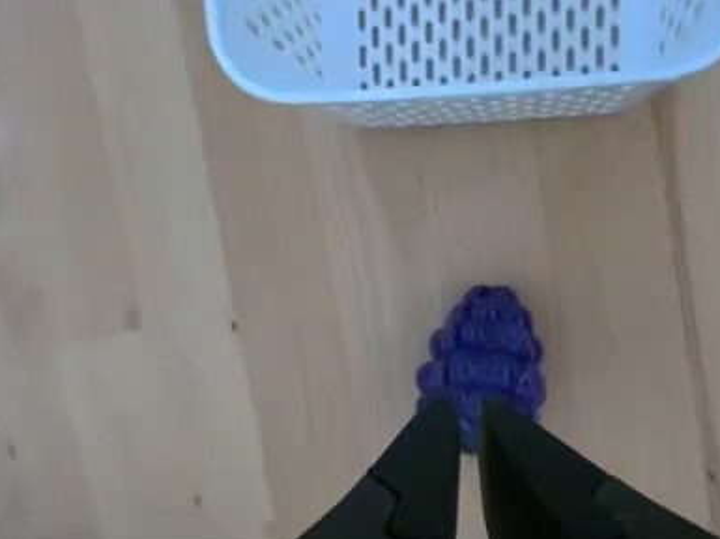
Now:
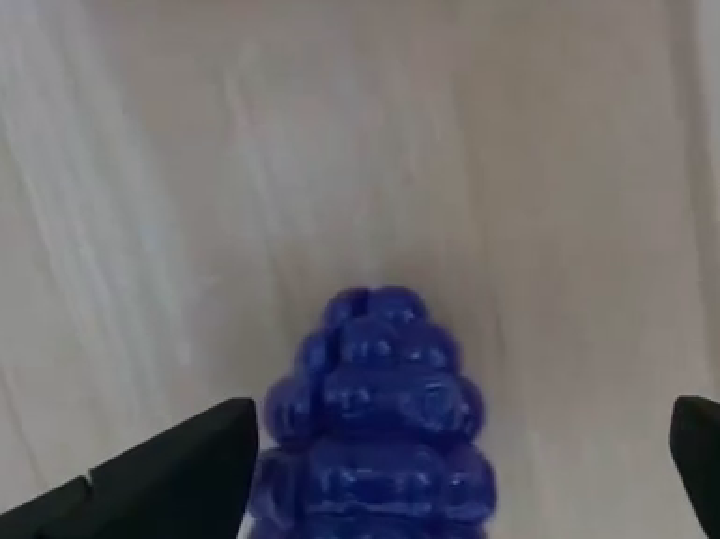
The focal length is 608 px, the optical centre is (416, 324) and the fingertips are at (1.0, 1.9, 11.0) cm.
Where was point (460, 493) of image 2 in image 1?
[527, 383]
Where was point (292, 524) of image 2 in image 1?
[441, 389]
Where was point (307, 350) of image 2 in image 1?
[454, 313]
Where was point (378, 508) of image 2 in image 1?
[485, 380]
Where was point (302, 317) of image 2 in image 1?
[451, 296]
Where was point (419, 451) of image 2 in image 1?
[507, 361]
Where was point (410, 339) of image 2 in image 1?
[507, 311]
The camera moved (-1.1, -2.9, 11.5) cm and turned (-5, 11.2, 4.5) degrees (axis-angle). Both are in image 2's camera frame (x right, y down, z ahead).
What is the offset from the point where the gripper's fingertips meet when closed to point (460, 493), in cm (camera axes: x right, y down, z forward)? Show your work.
In image 1: (527, 383)
Lens distortion: small
Corrected for the turn = (527, 383) rotated by (5, -11.2, -4.5) degrees = (409, 325)
Shift in y = 325 − 493 = -168 px
Pixels from centre = 325 − 324 = 1 px
Depth = (focal length × move down − pixels from centre × move ahead) / shift = (608 × (-2.9) − 1 × 11.5) / (-168) = (-1763.2 − 11.5) / (-168) = -1774.7 / (-168) = 10.6 cm
Right of the camera = (x − centre x) × depth / focal length = (460 − 416) × 10.6 / 608 = 0.8 cm
Down from the camera = (y − centre y) × depth / focal length = (493 − 324) × 10.6 / 608 = 2.9 cm
Offset = (right, down, depth) − fingertips = (0.8, 2.9, 10.6) − (1.0, 1.9, 11.0) = (-0.2, 1.0, -0.4) cm
Would the fingertips close on that exact spot? yes
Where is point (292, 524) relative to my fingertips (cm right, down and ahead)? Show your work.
In image 1: (441, 389)
Lens distortion: small
Corrected for the turn = (441, 389) rotated by (5, -11.2, -4.5) degrees = (325, 339)
Shift in y = 339 − 524 = -185 px
Pixels from centre = 339 − 324 = 15 px
Depth = (focal length × move down − pixels from centre × move ahead) / shift = (608 × (-2.9) − 15 × 11.5) / (-185) = (-1763.2 − 172.5) / (-185) = -1935.7 / (-185) = 10.5 cm
Right of the camera = (x − centre x) × depth / focal length = (292 − 416) × 10.5 / 608 = -2.1 cm
Down from the camera = (y − centre y) × depth / focal length = (524 − 324) × 10.5 / 608 = 3.5 cm
Offset = (right, down, depth) − fingertips = (-2.1, 3.5, 10.5) − (1.0, 1.9, 11.0) = (-3.1, 1.6, -0.5) cm
Would the fingertips close on that exact spot? maybe
